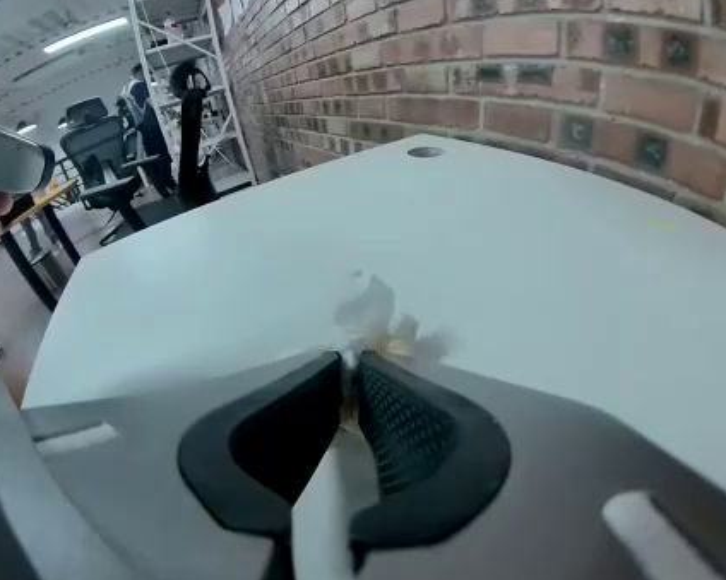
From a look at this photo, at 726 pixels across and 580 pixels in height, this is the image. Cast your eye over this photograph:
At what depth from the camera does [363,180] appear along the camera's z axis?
0.967ft

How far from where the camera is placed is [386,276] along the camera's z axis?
17.8 cm

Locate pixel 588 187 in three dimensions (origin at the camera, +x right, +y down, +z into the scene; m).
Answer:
(0.260, -0.101, 0.226)

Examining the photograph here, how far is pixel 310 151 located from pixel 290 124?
0.663 ft

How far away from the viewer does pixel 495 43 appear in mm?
235

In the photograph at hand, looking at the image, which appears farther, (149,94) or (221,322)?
(149,94)

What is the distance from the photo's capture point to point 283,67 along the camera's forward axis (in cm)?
71.5

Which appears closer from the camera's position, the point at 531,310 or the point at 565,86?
the point at 531,310

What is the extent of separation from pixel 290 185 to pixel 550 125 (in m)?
0.368

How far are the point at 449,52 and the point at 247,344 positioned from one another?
484 mm

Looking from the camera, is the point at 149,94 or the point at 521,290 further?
the point at 149,94

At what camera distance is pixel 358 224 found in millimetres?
226

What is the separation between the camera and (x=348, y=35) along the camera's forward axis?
0.415 metres

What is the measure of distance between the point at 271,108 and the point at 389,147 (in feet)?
3.321

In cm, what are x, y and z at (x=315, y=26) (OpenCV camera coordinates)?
(-12.6, -71.7, 46.9)

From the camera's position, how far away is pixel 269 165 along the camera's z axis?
145.8 centimetres

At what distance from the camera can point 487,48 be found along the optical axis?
24.9 cm

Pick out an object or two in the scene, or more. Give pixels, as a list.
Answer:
- tissue (365, 307)
